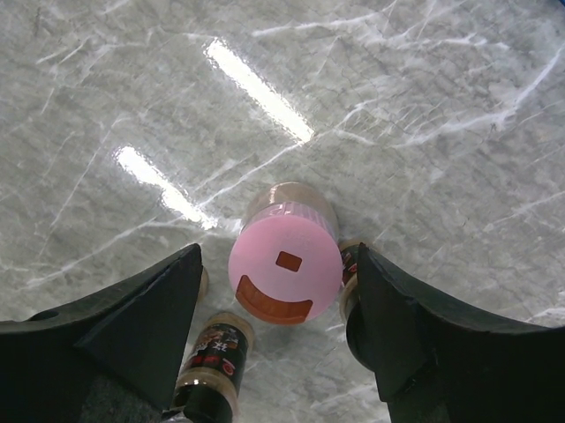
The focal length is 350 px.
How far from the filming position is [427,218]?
0.794ft

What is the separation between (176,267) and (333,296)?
6.3 centimetres

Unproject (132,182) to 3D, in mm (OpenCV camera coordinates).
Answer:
(-110, -19, 244)

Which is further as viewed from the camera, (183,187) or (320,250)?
(183,187)

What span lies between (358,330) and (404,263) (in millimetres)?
115

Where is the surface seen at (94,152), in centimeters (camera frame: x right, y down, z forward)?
(-13.7, -4.0, 24.2)

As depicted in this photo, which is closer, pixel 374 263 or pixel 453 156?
pixel 374 263

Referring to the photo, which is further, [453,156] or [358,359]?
[453,156]

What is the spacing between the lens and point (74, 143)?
241mm

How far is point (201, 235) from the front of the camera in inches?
9.74

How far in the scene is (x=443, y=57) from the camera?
0.749ft

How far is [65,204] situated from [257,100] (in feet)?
0.514

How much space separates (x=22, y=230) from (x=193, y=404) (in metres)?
0.191

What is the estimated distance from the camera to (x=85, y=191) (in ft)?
0.806

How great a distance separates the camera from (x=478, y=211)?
241 millimetres

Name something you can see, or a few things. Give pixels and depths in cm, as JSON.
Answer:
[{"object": "pink lid", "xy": [284, 259], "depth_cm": 13.8}]

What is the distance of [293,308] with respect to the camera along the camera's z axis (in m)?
0.141

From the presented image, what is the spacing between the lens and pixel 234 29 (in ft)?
0.752
